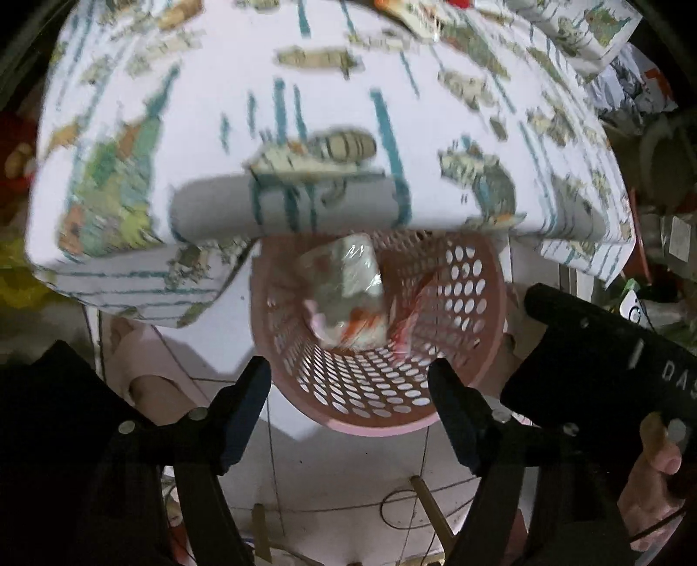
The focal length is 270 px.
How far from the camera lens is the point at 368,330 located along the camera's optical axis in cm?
41.4

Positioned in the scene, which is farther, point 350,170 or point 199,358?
point 199,358

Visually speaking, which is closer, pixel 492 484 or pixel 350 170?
pixel 492 484

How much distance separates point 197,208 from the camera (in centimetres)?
8.4

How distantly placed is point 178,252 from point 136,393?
255 millimetres

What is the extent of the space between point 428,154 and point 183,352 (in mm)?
443

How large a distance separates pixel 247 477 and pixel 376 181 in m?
0.533

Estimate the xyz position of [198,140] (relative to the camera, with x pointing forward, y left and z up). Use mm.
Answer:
(84, 60, 61)

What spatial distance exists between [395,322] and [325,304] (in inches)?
4.73

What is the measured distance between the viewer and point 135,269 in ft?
0.503

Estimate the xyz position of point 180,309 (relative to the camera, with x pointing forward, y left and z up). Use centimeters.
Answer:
(24.8, 17.9, -2.1)

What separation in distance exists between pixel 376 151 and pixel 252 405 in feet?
0.371

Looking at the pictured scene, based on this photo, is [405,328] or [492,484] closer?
[492,484]

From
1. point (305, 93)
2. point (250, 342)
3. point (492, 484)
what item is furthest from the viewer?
point (250, 342)

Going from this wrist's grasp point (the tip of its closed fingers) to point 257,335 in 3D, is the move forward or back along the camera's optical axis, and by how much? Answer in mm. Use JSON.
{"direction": "forward", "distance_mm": 67}

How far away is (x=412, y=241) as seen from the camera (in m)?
0.363

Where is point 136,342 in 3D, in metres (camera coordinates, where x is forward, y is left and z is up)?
(0.317, 0.328, -0.081)

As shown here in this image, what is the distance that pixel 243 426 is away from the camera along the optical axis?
8.3cm

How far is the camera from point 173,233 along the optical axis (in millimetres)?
84

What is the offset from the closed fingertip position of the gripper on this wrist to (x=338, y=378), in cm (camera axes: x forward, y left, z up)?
(18.4, 1.0, -7.2)

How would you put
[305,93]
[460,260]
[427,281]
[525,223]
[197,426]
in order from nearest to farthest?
[197,426] < [305,93] < [525,223] < [460,260] < [427,281]

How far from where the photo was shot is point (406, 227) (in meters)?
0.110

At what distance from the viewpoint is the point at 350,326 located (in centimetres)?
40.9

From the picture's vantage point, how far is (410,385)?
0.944 feet

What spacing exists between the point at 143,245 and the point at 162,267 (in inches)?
4.92

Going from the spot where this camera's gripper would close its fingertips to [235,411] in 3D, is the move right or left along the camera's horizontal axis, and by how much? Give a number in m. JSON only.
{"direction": "left", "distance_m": 0.038}

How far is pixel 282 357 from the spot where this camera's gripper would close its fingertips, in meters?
0.116
